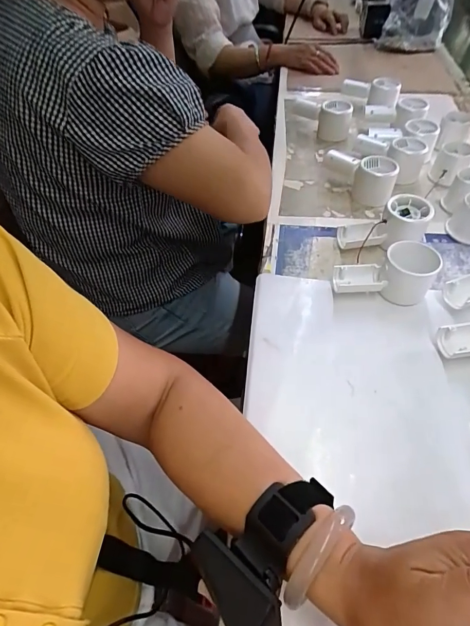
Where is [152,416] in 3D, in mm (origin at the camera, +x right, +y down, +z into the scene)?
(-71, 89, 319)

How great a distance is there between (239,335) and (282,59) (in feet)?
2.338

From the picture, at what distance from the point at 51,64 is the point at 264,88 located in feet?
2.661

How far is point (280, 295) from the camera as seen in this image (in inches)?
18.14

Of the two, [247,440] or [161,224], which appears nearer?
[247,440]

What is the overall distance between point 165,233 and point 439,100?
2.116 ft

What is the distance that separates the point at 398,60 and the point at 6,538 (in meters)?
1.307

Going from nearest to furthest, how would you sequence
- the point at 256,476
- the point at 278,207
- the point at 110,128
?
1. the point at 256,476
2. the point at 110,128
3. the point at 278,207

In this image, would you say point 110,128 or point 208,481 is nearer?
point 208,481

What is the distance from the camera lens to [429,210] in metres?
0.476

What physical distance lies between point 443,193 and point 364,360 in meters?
0.364

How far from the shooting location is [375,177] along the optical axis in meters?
0.547

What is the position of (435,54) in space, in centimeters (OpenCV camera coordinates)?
(55.0, -71.1, 101.8)

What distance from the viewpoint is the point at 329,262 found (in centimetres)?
48.7

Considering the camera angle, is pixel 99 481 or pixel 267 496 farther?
pixel 99 481

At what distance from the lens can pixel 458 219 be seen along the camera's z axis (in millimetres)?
526

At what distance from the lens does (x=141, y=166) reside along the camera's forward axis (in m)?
0.431

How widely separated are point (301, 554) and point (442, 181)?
575 millimetres

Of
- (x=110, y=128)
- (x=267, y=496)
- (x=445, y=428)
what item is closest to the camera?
(x=267, y=496)

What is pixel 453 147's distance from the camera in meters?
0.587

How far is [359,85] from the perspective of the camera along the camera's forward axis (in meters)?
0.763

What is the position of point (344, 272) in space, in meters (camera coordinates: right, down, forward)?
(0.135, -0.050, 0.456)

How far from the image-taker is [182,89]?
401 millimetres
